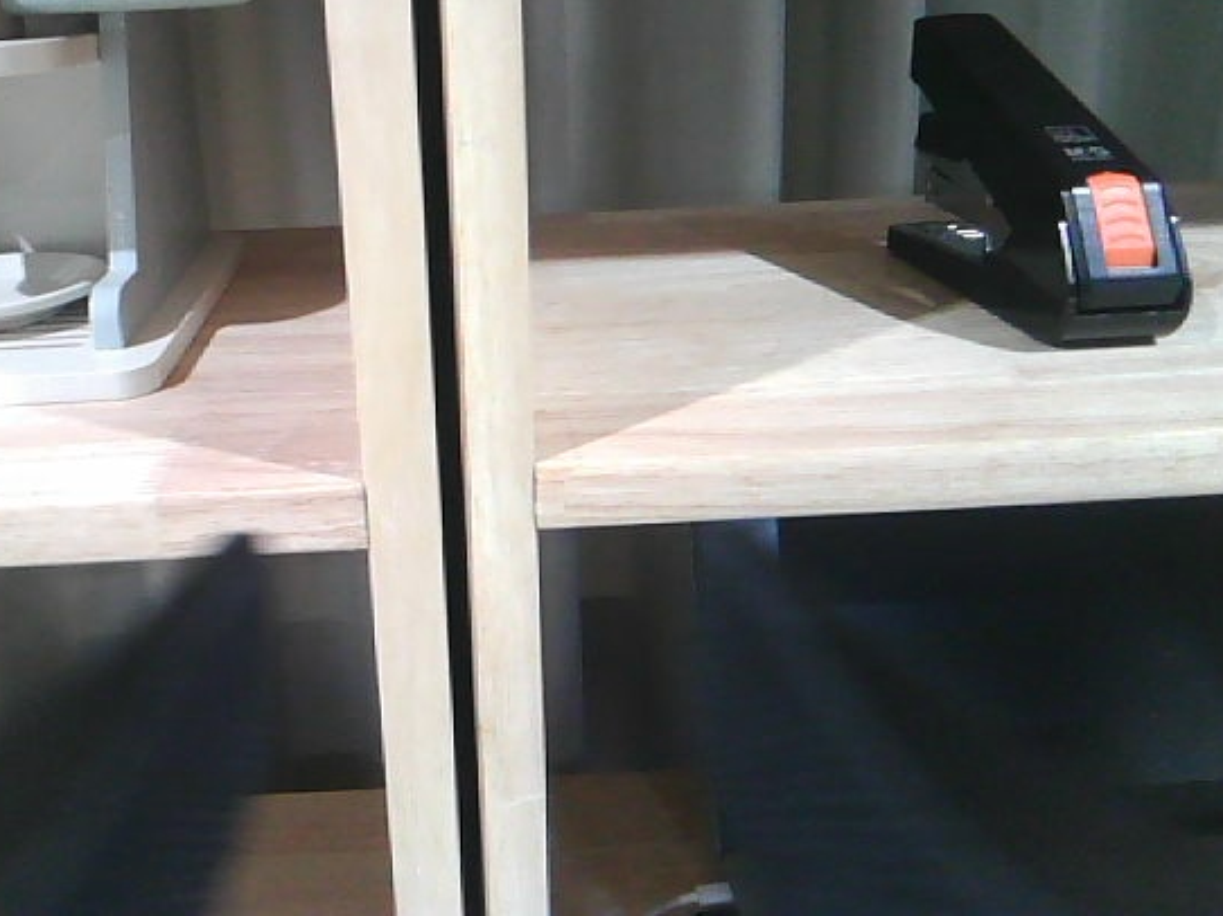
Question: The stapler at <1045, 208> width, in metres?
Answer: 0.070 metres

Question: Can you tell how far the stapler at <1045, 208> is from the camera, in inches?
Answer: 13.3 inches

